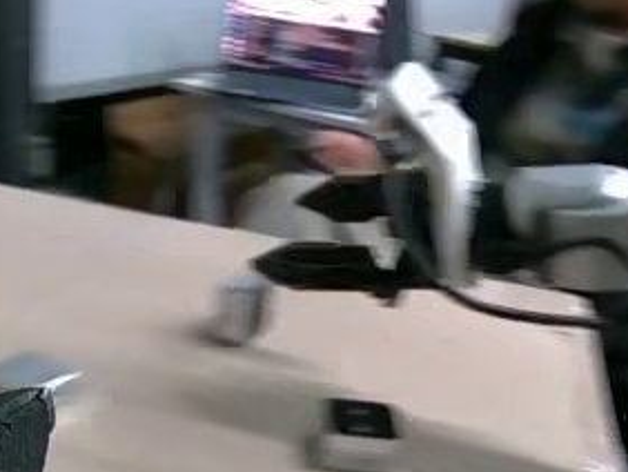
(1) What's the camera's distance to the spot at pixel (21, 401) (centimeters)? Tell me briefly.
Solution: In camera coordinates, the spot at pixel (21, 401) has a depth of 9.3 cm.
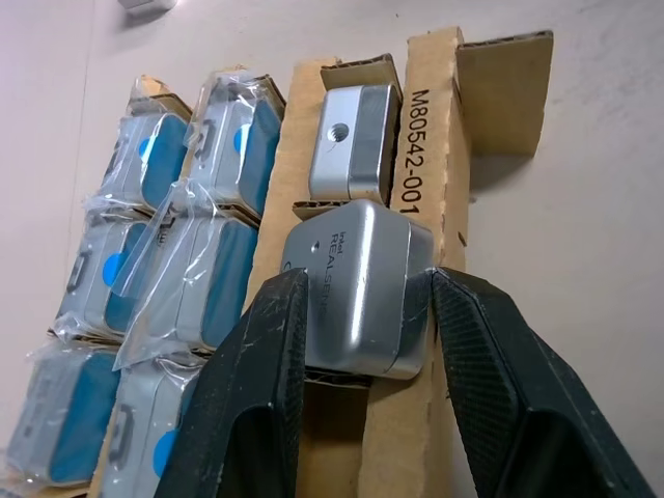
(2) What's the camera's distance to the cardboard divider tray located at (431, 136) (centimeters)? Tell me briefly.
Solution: In camera coordinates, the cardboard divider tray located at (431, 136) has a depth of 11.6 cm.
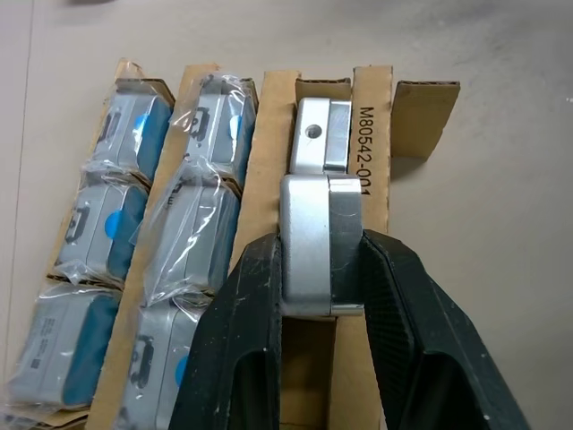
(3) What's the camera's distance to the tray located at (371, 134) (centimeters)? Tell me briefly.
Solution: In camera coordinates, the tray located at (371, 134) has a depth of 14.6 cm.
